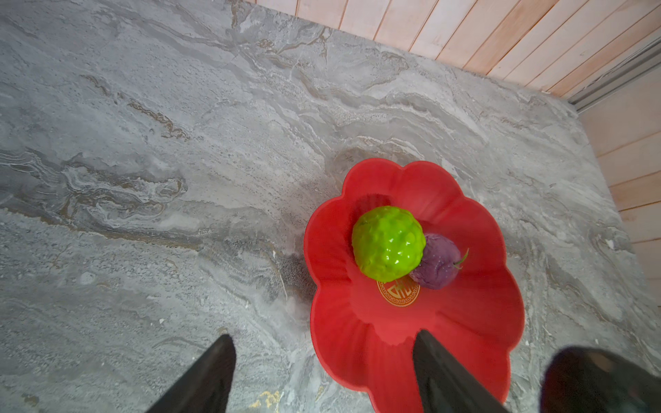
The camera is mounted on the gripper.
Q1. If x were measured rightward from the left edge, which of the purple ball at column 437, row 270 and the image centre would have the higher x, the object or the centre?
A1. the object

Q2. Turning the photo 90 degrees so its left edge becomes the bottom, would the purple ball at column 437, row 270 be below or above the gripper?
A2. above

